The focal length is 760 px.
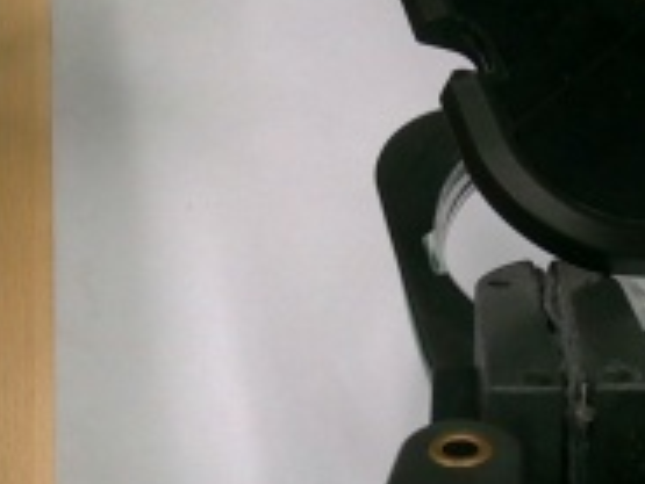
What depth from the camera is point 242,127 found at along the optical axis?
0.966ft

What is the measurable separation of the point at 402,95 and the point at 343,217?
0.196ft

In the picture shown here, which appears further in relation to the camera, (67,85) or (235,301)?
(67,85)

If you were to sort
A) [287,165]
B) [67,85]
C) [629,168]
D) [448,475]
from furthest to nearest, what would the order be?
[67,85] → [287,165] → [629,168] → [448,475]

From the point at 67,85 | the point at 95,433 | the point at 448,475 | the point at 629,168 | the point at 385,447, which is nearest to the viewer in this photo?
the point at 448,475

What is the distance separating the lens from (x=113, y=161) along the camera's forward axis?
29.7cm

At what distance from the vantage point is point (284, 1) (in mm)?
334

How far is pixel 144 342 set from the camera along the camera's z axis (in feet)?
0.808

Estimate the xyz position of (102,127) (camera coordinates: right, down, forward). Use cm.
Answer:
(-8.0, -4.3, 31.0)

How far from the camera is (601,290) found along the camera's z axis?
0.091m

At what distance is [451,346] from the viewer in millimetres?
110

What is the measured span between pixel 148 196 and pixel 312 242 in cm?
6.5

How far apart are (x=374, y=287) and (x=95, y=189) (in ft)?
0.369

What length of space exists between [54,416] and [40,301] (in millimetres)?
44

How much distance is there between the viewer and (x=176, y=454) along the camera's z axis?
221 millimetres

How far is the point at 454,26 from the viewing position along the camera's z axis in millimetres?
102

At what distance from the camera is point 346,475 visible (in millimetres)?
205

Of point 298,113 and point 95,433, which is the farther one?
point 298,113

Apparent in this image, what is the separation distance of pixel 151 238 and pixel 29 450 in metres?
0.076

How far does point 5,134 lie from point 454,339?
25.7 cm

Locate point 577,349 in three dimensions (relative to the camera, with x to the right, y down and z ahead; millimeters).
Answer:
(28, 12, 80)

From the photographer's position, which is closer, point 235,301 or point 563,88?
point 563,88

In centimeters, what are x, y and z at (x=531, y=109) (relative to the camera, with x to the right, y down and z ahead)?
(2.6, -1.7, 9.2)
